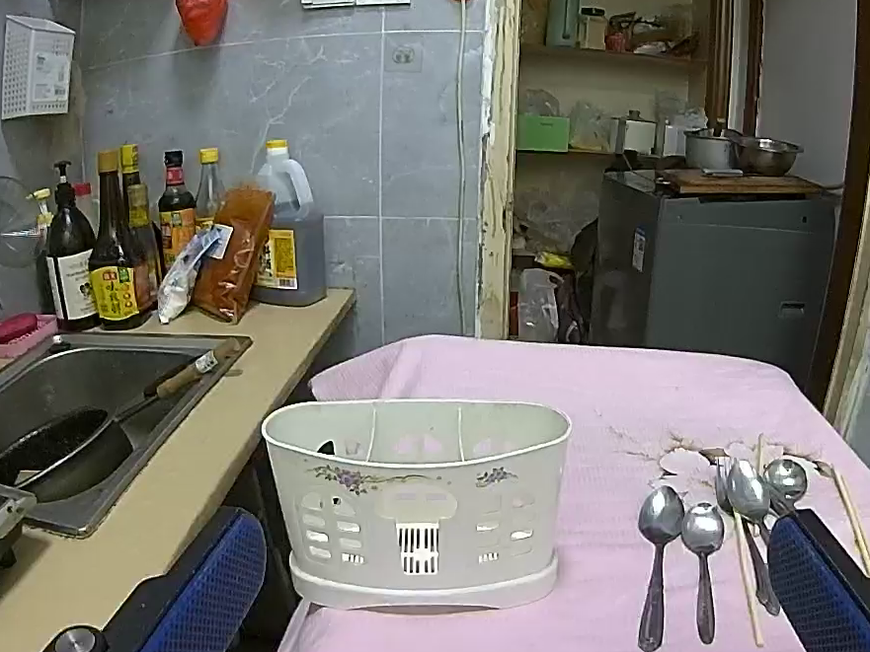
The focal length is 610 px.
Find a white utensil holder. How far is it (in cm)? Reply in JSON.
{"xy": [414, 502], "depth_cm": 34.1}
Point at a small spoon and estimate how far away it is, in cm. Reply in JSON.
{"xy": [661, 511], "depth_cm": 46.0}
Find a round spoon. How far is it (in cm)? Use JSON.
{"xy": [749, 493], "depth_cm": 46.7}
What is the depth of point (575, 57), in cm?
211.3
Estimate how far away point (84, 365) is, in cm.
71.4
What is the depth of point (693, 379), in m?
0.71
